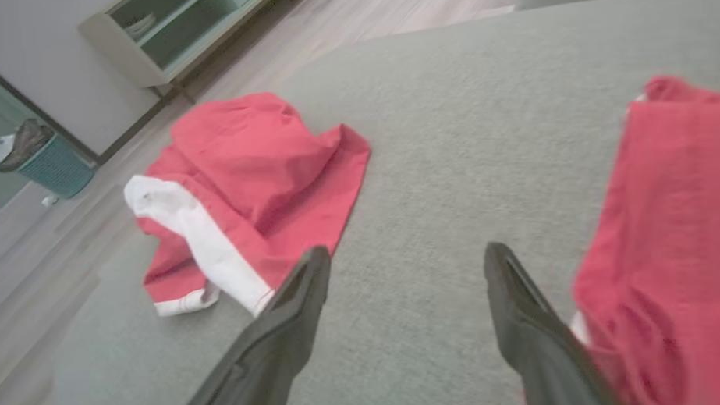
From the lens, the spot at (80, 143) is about 1940 mm away.
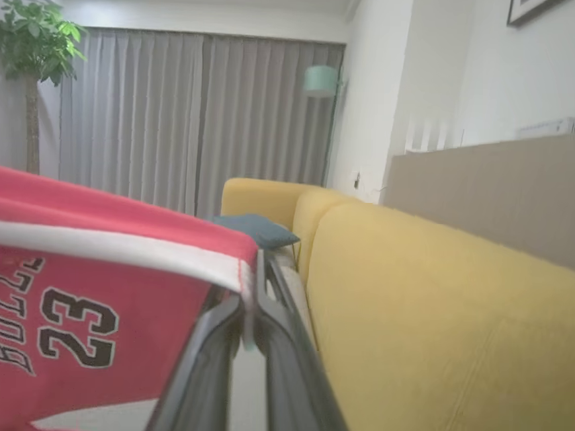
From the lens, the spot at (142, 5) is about 3278 mm away.
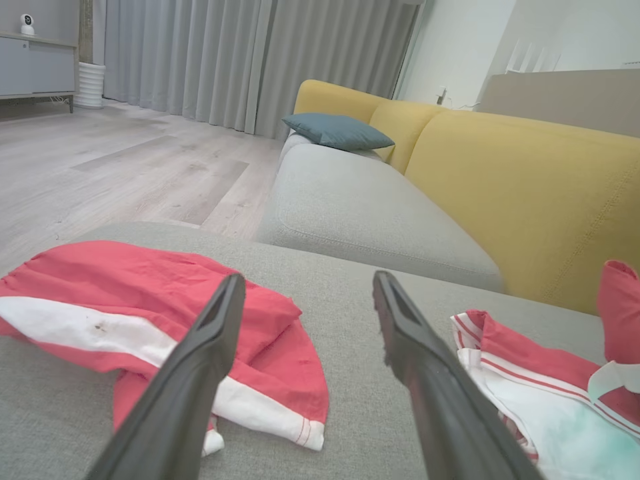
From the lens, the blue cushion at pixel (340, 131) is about 1728 mm away.
